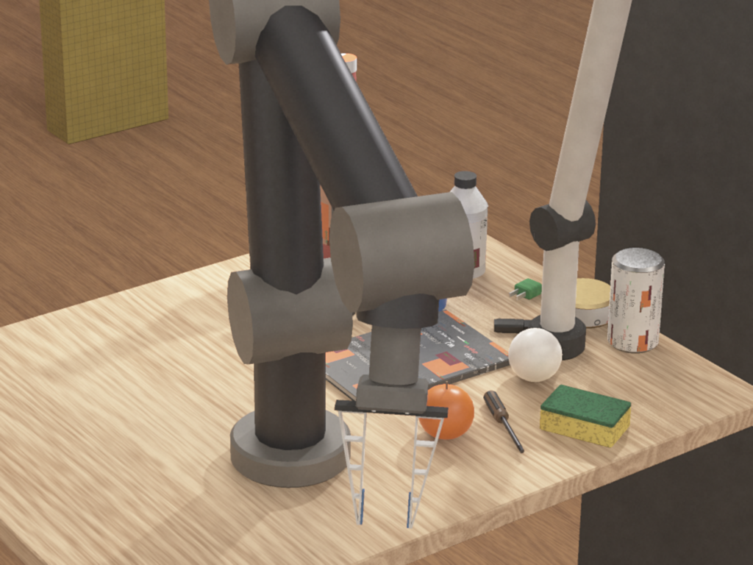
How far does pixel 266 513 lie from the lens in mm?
2536

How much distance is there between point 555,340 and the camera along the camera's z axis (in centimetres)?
279.3

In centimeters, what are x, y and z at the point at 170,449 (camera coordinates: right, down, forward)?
(-24.4, 19.7, 266.0)

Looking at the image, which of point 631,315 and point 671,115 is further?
point 671,115

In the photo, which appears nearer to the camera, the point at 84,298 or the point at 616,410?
the point at 616,410

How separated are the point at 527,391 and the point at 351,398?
0.719 feet

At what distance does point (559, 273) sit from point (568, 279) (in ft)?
0.052

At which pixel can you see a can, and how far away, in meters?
[635, 300], 2.844 meters

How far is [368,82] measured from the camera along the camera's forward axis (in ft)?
20.538

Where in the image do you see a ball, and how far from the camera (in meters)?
(534, 354), 2.773 meters

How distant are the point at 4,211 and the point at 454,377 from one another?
287.2 centimetres

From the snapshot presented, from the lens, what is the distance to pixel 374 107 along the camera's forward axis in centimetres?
610.2

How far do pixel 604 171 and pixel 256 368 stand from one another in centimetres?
108.4

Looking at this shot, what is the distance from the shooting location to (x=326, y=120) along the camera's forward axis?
7.577 ft

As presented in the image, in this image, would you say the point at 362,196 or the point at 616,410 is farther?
the point at 616,410

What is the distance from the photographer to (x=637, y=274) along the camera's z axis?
2828 millimetres

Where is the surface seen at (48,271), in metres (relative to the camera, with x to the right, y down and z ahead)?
(-0.755, -0.026, 5.194)

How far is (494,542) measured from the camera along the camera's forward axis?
165.32 inches

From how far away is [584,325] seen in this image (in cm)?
288.1
